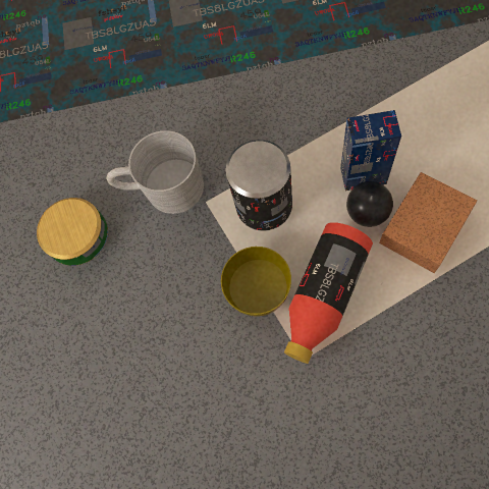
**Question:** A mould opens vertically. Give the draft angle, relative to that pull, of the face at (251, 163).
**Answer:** Approximately 90°

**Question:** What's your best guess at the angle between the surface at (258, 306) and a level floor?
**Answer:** Approximately 0°

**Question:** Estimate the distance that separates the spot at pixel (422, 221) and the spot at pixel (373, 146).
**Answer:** Approximately 12 cm

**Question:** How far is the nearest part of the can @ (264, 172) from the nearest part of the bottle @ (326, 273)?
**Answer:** Approximately 5 cm

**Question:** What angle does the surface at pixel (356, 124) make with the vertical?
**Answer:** Approximately 90°

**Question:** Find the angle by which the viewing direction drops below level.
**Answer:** Approximately 69°

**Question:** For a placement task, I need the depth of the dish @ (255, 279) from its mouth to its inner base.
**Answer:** Approximately 3 cm

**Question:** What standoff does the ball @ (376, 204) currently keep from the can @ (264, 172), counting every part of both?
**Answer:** Approximately 7 cm

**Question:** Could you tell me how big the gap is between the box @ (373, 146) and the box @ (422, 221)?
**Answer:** Approximately 3 cm

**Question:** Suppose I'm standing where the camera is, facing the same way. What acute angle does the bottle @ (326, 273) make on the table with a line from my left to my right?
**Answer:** Approximately 65°

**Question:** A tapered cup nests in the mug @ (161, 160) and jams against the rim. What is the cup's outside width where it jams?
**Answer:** Approximately 8 cm

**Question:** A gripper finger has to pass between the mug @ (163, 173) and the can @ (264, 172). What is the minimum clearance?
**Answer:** Approximately 5 cm

